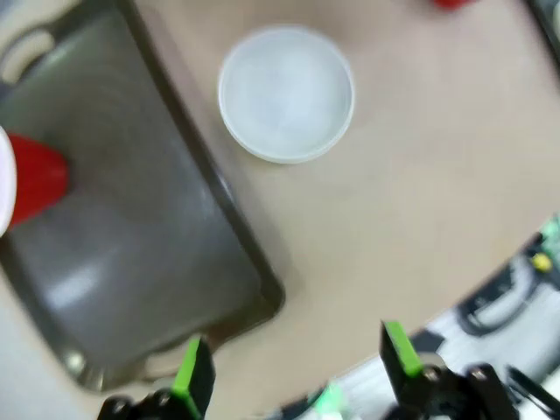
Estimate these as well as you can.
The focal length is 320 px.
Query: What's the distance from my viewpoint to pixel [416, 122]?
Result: 32.7cm
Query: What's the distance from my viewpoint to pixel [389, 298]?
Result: 35.8cm
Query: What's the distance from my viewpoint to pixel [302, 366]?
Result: 35.0cm
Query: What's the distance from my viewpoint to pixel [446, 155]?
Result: 34.2cm
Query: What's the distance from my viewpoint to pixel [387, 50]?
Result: 30.7cm
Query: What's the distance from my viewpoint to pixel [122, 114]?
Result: 26.3cm
